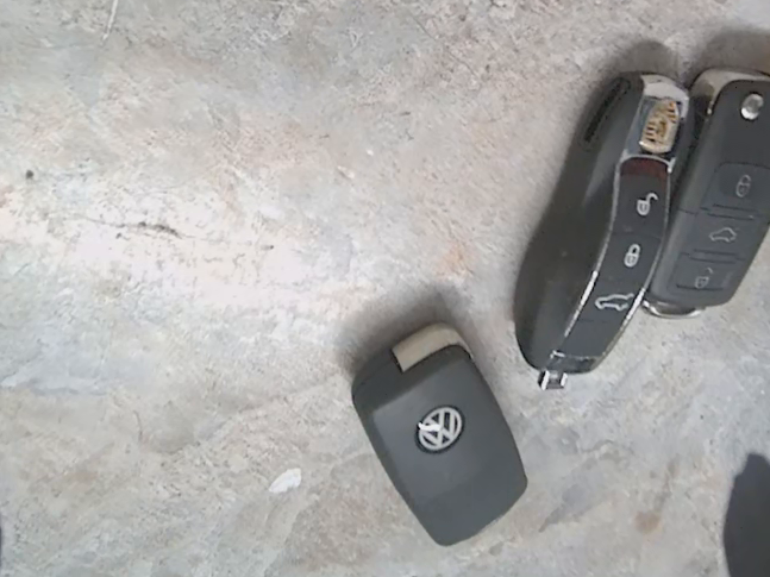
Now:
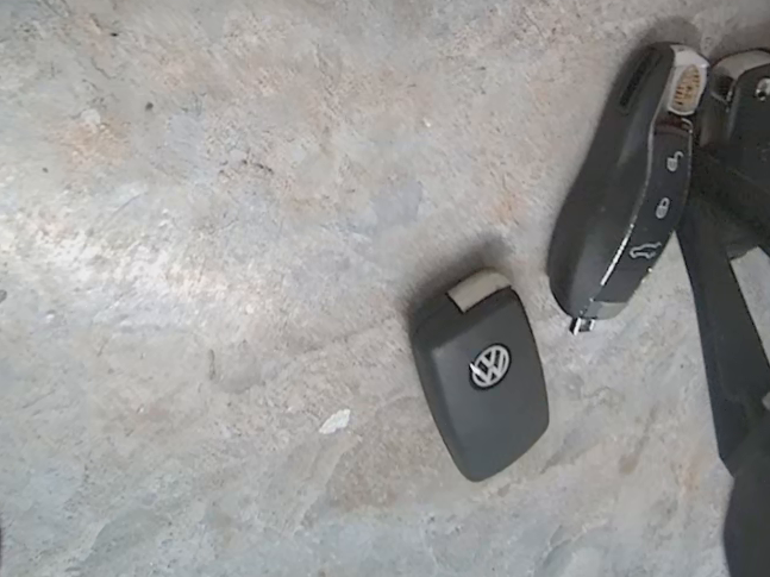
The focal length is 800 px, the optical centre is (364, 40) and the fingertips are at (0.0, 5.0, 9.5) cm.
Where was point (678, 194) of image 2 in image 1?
[652, 239]
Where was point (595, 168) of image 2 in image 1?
[559, 210]
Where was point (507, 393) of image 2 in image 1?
[462, 456]
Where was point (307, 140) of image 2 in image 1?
[211, 199]
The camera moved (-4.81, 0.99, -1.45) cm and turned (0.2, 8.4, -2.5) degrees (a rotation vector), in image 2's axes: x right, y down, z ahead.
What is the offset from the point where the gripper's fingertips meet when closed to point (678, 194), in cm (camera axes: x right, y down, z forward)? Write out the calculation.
In image 1: (652, 239)
Lens distortion: small
Corrected for the turn = (652, 239) rotated by (-0.2, -8.4, 2.5) degrees = (517, 243)
Shift in x = 517 − 678 = -161 px
Pixels from centre = 517 − 364 = 153 px
Depth = (focal length × move right − pixels from centre × move ahead) / shift = (800 × (-4.81) − 153 × (-1.45)) / (-161) = (-3848 − (-221.85)) / (-161) = -3626.15 / (-161) = 22.5 cm
Right of the camera ≈ 8.9 cm
Down from the camera ≈ 4.1 cm
From the fingertips = (right, down, depth) − fingertips = (8.9, 4.1, 22.5) − (0.0, 5.0, 9.5) = (8.9, -0.9, 13.0) cm
Between the fingers? no
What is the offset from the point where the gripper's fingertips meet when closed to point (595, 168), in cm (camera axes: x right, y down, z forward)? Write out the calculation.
In image 1: (559, 210)
Lens distortion: small
Corrected for the turn = (559, 210) rotated by (-0.2, -8.4, 2.5) degrees = (431, 215)
Shift in x = 431 − 595 = -164 px
Pixels from centre = 431 − 364 = 67 px
Depth = (focal length × move right − pixels from centre × move ahead) / shift = (800 × (-4.81) − 67 × (-1.45)) / (-164) = (-3848 − (-97.15)) / (-164) = -3750.85 / (-164) = 22.9 cm
Right of the camera ≈ 6.6 cm
Down from the camera ≈ 3.4 cm
From the fingertips = (right, down, depth) − fingertips = (6.6, 3.4, 22.9) − (0.0, 5.0, 9.5) = (6.6, -1.6, 13.4) cm
Between the fingers? no
